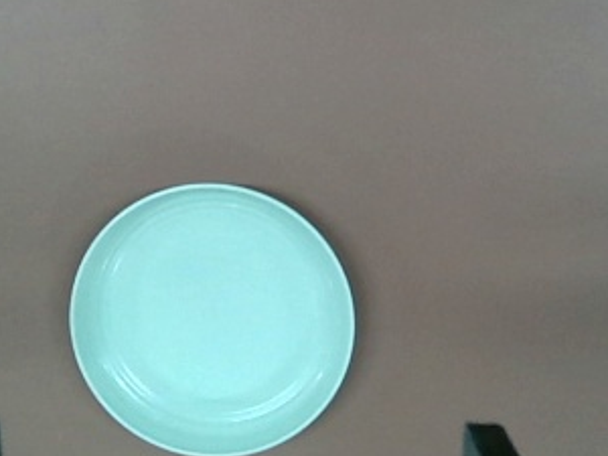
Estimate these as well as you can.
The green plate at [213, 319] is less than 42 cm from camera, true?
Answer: no
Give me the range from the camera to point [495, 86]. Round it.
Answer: 53 cm
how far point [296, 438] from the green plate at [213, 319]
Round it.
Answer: 11 cm
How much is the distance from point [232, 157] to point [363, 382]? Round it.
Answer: 19 cm
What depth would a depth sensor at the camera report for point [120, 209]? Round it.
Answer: 56 cm
